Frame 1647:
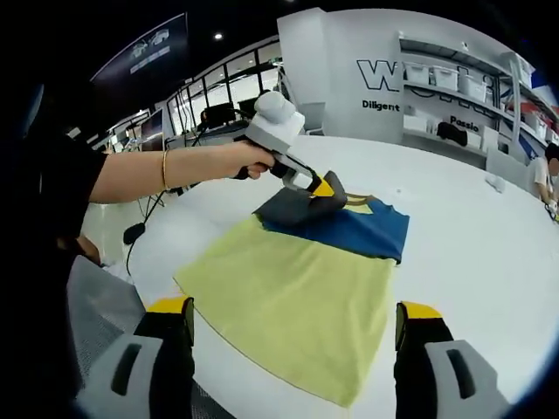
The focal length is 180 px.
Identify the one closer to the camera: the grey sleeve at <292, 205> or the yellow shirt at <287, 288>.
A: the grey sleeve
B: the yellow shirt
B: the yellow shirt
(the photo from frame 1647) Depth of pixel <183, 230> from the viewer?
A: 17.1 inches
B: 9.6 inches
A: 17.1 inches
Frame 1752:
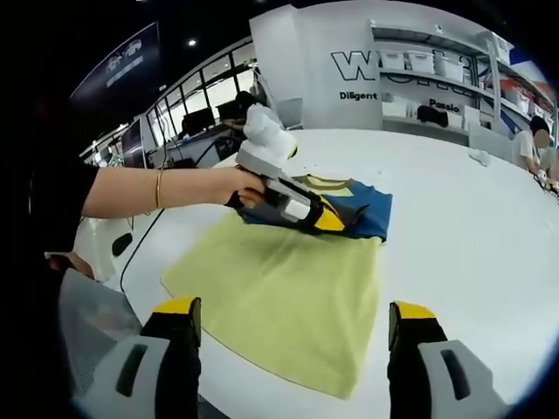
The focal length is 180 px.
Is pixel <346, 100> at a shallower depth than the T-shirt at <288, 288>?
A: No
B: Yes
A: No
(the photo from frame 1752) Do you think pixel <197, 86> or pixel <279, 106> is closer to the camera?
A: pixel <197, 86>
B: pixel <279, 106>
B: pixel <279, 106>
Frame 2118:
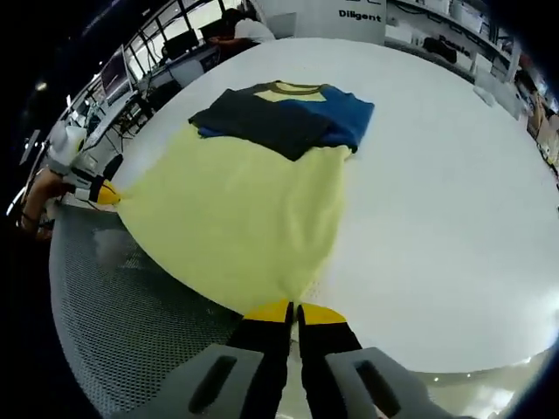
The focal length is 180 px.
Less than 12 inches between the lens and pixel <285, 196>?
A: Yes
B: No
A: Yes
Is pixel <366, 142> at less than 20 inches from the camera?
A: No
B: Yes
B: Yes
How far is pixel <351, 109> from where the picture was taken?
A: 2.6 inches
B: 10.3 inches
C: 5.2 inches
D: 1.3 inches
B: 10.3 inches
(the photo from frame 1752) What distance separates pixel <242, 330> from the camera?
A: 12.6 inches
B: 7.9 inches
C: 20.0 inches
B: 7.9 inches
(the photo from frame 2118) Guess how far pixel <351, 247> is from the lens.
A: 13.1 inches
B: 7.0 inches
B: 7.0 inches
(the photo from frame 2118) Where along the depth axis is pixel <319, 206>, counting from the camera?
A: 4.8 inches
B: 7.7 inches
B: 7.7 inches
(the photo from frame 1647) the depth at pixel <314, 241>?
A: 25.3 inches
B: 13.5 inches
B: 13.5 inches
